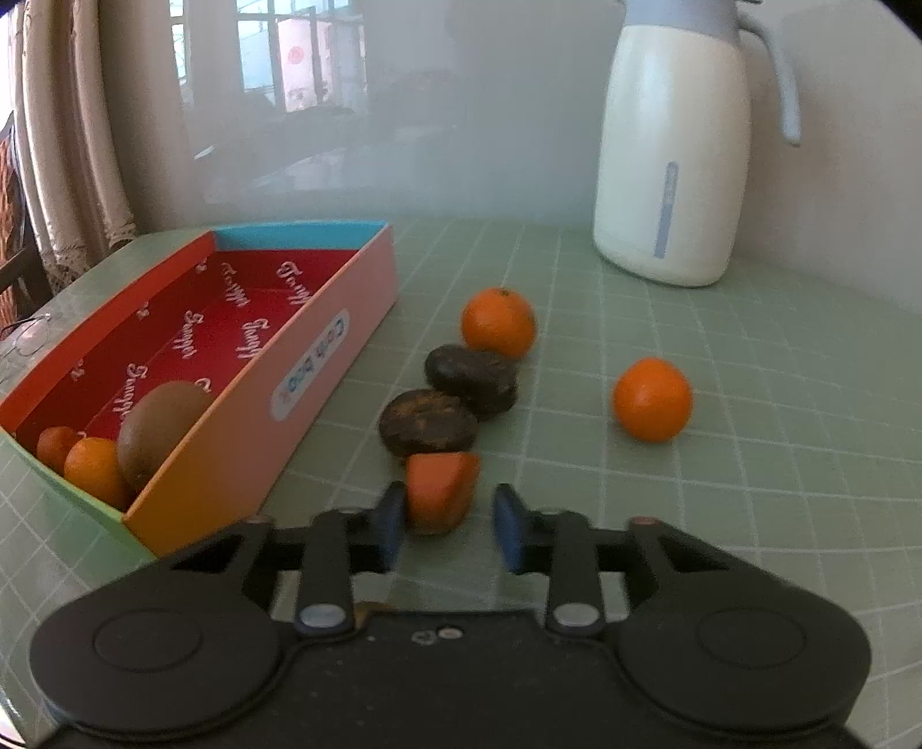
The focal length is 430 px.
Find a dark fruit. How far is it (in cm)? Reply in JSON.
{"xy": [482, 378], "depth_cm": 18.7}
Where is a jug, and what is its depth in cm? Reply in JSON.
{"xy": [677, 131], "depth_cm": 23.7}
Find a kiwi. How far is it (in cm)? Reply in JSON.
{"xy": [171, 409], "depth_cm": 15.7}
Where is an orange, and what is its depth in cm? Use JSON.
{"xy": [651, 398], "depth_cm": 17.5}
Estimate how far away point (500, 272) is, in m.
0.333
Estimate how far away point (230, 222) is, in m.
0.544
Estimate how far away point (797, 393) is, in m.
0.211
